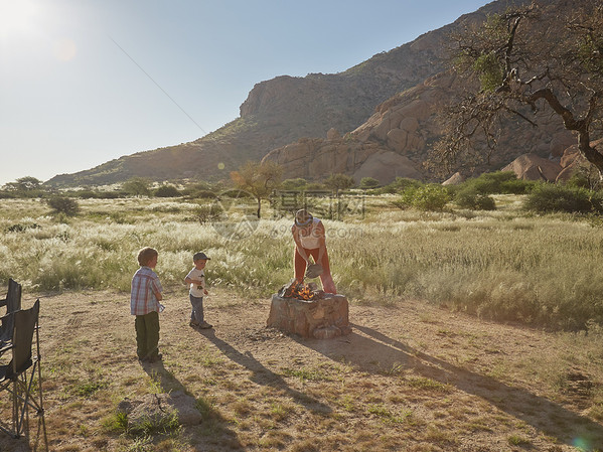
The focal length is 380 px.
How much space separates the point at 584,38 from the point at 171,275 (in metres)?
10.3

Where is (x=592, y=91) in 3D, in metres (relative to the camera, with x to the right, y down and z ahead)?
(4.30, -2.01, 5.70)

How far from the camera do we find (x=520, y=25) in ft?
20.8

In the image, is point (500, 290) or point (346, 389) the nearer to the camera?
point (346, 389)

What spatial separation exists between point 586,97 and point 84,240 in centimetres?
1679

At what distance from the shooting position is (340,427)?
13.4ft

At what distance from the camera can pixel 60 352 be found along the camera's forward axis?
5.86m

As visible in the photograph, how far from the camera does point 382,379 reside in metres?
5.31

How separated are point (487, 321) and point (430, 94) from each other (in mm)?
78420

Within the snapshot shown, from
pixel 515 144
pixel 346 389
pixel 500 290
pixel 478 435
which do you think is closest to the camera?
pixel 478 435

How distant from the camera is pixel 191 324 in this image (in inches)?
290

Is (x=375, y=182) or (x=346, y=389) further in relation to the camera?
(x=375, y=182)

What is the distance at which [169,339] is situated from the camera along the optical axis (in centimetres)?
662

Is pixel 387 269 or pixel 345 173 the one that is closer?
pixel 387 269

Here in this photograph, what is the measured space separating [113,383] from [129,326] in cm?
238

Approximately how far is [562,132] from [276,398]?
7176 centimetres

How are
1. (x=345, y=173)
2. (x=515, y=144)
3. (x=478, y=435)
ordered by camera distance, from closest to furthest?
(x=478, y=435), (x=515, y=144), (x=345, y=173)

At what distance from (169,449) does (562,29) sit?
310 inches

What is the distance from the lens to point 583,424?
4.22m

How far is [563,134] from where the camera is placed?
61113 millimetres

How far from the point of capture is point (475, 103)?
669 centimetres

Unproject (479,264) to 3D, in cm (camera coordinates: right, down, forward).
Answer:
(496, 106, 1077)

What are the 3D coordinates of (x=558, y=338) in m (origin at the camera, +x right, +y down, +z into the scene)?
(4.48, 1.96, 6.83)
